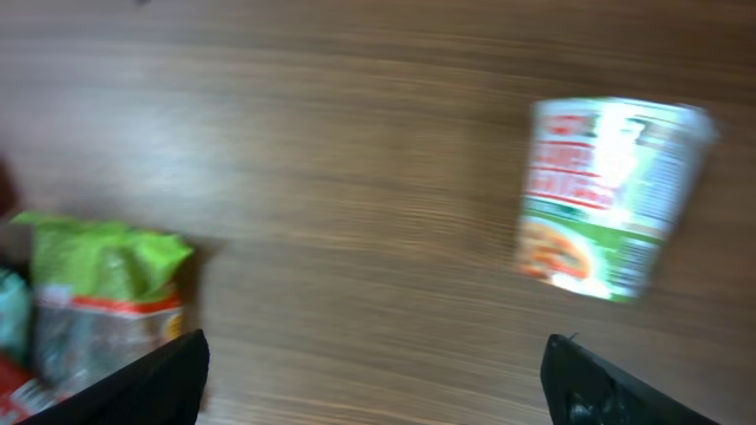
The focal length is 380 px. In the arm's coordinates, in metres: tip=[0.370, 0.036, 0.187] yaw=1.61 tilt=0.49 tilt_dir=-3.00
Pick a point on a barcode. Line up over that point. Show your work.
Barcode: pixel (32, 397)
Going straight down, the gripper lands at: (389, 272)
Offset right in the picture: about -0.257 m
Offset up in the picture: about -0.092 m
Picture right, in the arm's axes = (cos(yaw), sin(yaw)) = (cos(1.61), sin(1.61)) = (-0.039, 0.999)
Picture up, in the arm's axes = (-sin(yaw), cos(yaw)) = (-0.999, -0.039)
Move = offset right * picture right + offset up * picture up = -0.257 * (-0.039, 0.999) + (-0.092) * (-0.999, -0.039) = (0.102, -0.253) m
Goal = tip + move = (0.370, 0.036) + (0.102, -0.253) = (0.472, -0.217) m
Distance to move = sqrt(0.102^2 + (-0.253)^2) = 0.273 m
Already lined up (within 0.02 m)? 0.273 >= 0.02, so no
